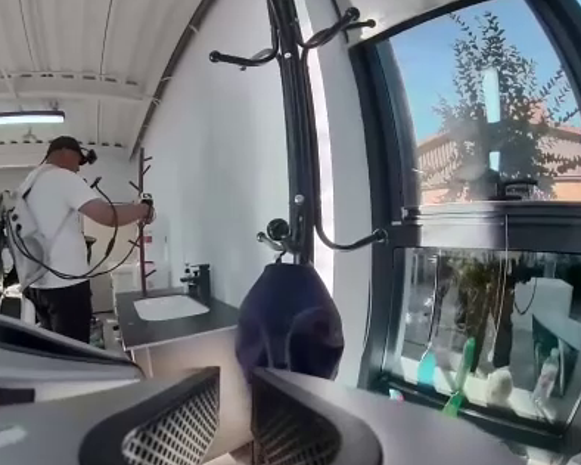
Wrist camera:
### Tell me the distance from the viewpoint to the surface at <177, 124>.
approx. 146.4 cm

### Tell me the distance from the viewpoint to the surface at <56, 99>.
approx. 154.9 cm

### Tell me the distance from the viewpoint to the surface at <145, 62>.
approx. 165.7 cm

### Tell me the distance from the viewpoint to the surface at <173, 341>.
approx. 53.1 cm

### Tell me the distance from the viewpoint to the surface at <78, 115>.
approx. 198.3 cm

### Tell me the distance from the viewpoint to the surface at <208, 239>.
approx. 105.7 cm

